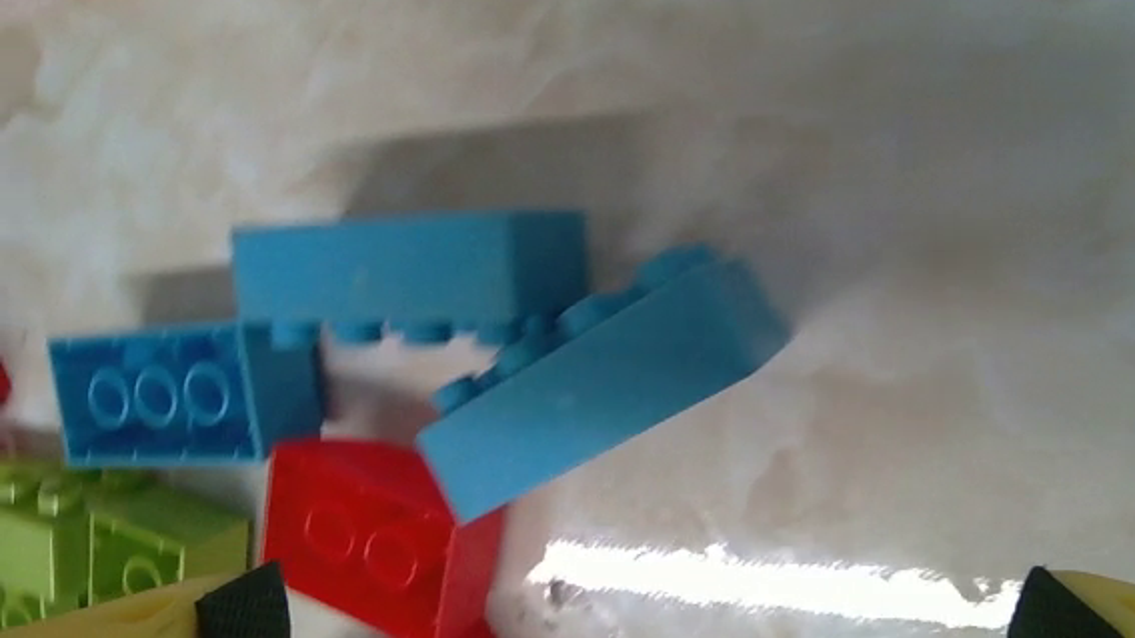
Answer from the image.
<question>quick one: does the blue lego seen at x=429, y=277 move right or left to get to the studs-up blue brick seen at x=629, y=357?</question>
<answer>right</answer>
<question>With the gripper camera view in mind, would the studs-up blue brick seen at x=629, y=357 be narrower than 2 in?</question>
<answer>yes</answer>
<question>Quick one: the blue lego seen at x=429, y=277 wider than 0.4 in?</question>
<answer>yes</answer>
